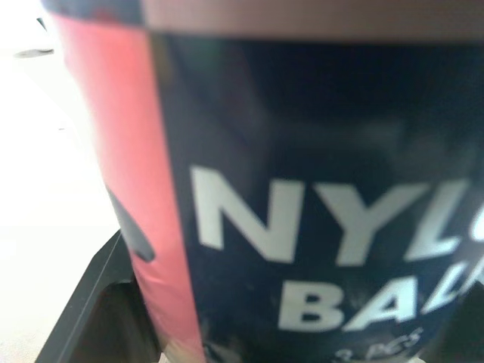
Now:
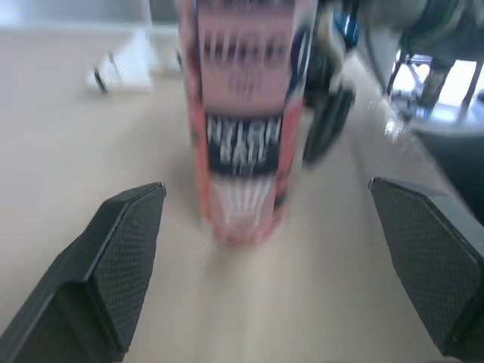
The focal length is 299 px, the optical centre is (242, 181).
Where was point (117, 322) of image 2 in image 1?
on the gripper
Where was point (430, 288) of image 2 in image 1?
on the gripper
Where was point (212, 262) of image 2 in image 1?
out of view
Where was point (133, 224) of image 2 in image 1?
on the gripper
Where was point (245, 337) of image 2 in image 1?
out of view
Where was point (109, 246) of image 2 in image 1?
on the gripper
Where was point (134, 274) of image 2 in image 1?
on the gripper
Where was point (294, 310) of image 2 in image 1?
out of view
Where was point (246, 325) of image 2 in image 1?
out of view
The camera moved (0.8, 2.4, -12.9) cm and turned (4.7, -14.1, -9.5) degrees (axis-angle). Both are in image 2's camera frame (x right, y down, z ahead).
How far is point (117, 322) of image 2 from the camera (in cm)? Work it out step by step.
In image 1: it moves with the camera, so can't triangulate
Depth ≈ 6.3 cm
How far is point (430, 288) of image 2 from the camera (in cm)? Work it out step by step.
In image 1: it moves with the camera, so can't triangulate
Depth ≈ 7.0 cm
